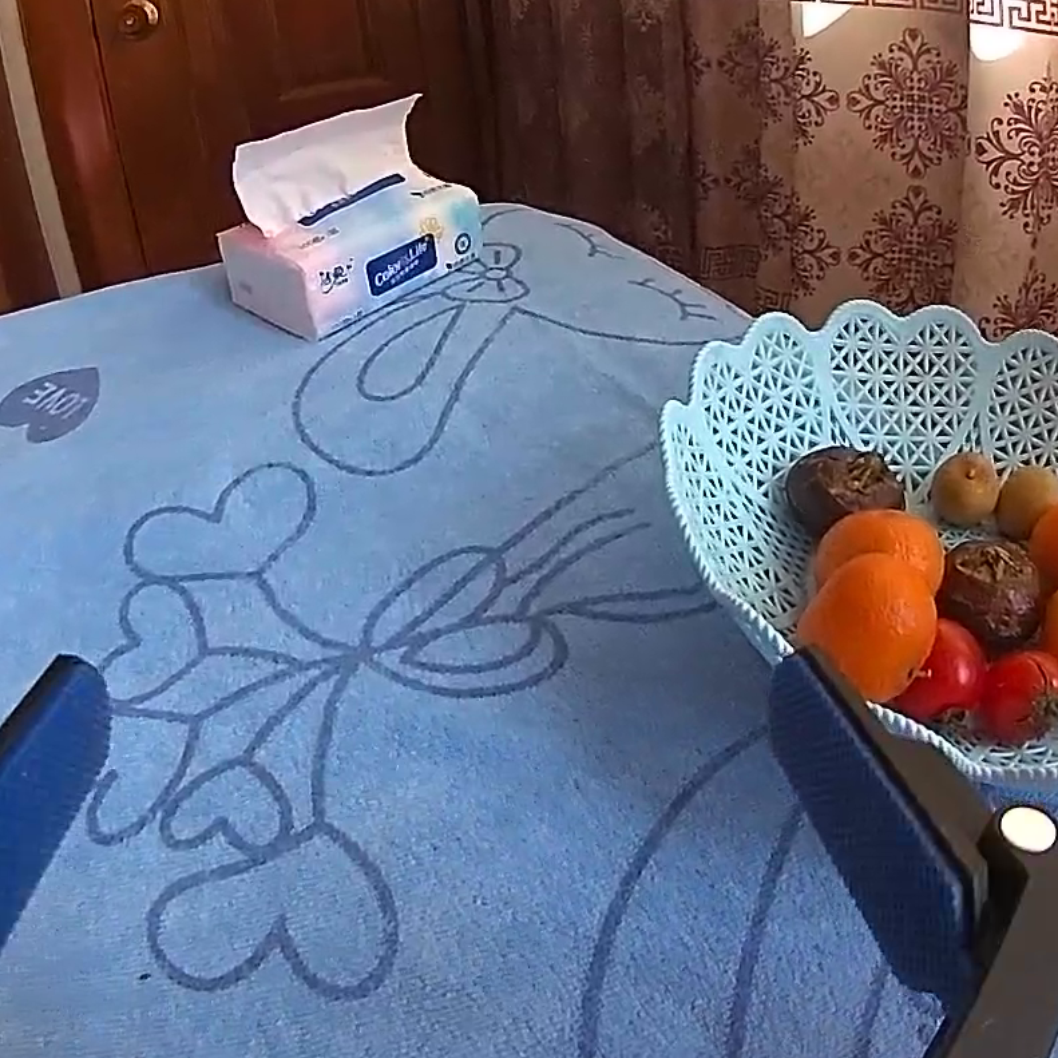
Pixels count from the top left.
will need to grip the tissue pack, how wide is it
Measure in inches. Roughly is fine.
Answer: 6 inches
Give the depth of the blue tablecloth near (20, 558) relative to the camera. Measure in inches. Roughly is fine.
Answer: 12 inches
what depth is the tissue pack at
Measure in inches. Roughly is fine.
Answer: 17 inches
